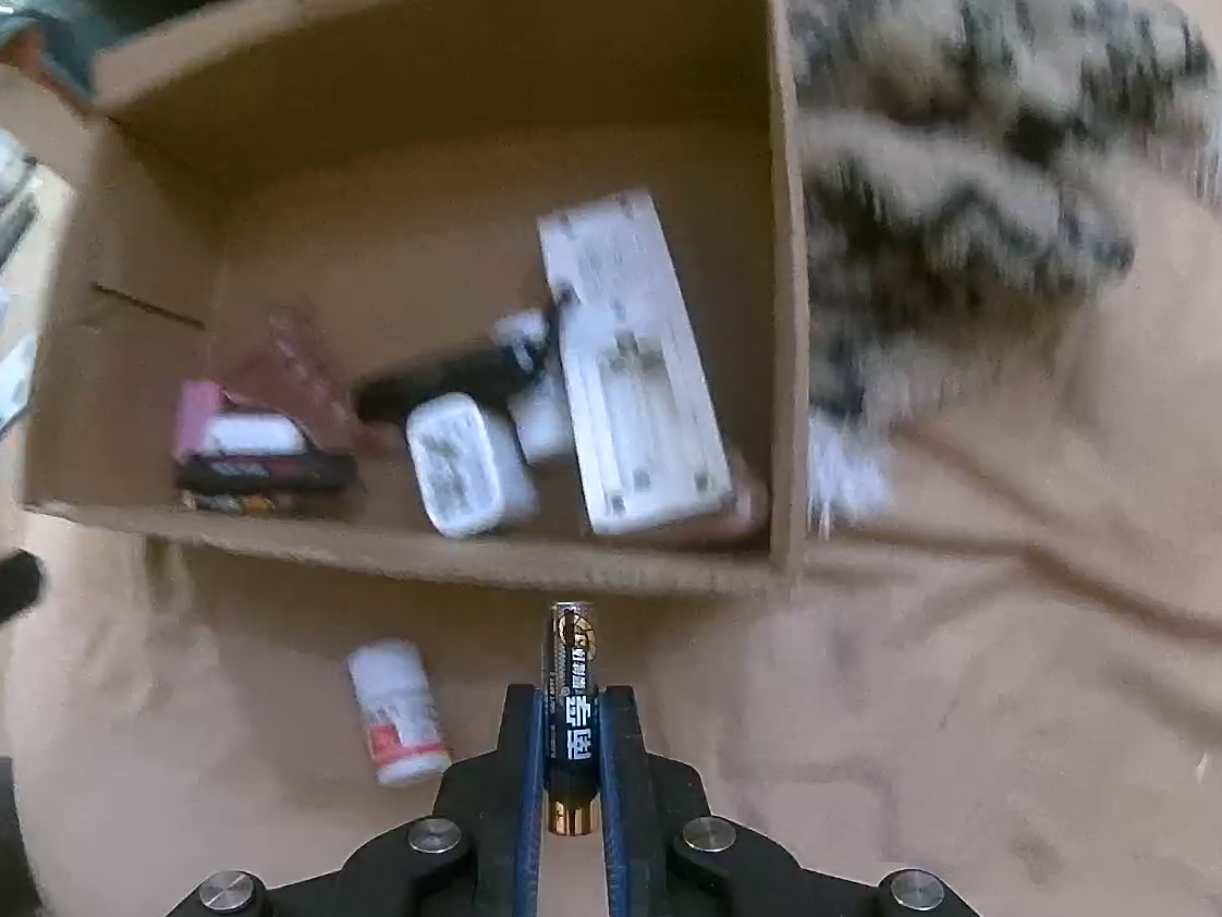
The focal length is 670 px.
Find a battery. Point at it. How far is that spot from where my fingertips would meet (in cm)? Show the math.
Where the fingertips would meet: at (577, 722), depth ≈ 12.9 cm
Battery: at (573, 772), depth ≈ 11.0 cm
Ahead = object depth - fingertip depth = 11.0 - 12.9 = -1.9 cm
Right of the fingertips ≈ -0.1 cm
Down from the fingertips ≈ 0.4 cm
Total distance = √(ahead² + right² + down²) = √((-1.9)² + (-0.1)² + 0.4²) = 1.9 cm
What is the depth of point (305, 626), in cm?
26.1
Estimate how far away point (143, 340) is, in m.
0.268
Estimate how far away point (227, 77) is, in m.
0.199
